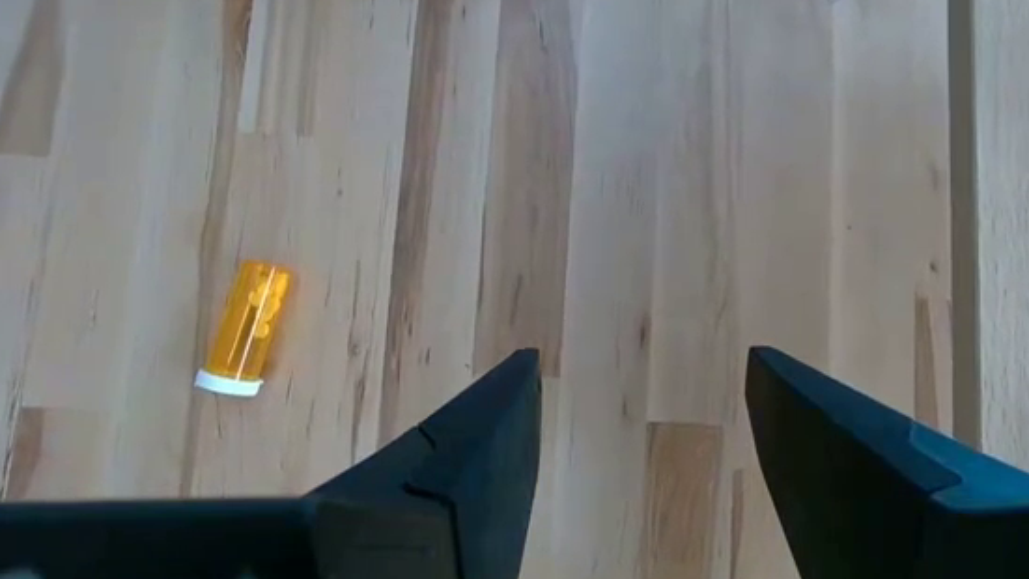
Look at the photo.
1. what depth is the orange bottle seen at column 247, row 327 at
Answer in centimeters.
28.8 centimeters
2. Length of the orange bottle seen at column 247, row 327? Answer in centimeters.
6.3 centimeters
